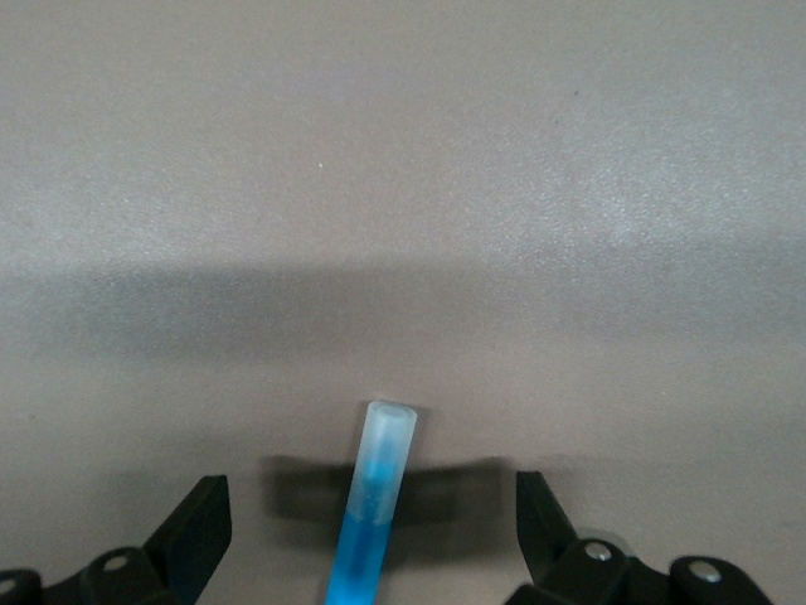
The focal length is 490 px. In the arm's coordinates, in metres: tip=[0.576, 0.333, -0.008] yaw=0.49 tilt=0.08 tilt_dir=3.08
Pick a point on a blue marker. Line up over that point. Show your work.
Blue marker: at (369, 517)
Spot straight below the gripper: (373, 482)
Offset right in the image ≈ 0.001 m
Offset up in the image ≈ -0.004 m
Image right, in the arm's axes = (cos(yaw), sin(yaw)) = (cos(0.49), sin(0.49)) = (0.882, 0.471)
Image up, in the arm's axes = (-sin(yaw), cos(yaw)) = (-0.471, 0.882)
Move = offset right × image right + offset up × image up = 0.001 × (0.882, 0.471) + (-0.004) × (-0.471, 0.882) = (0.003, -0.003) m
New position = tip + move = (0.576, 0.333) + (0.003, -0.003) = (0.579, 0.330) m
Distance to move = √(0.003² + (-0.003)²) = 0.004 m
Already lined up (within 0.02 m)? 0.004 < 0.02, so yes
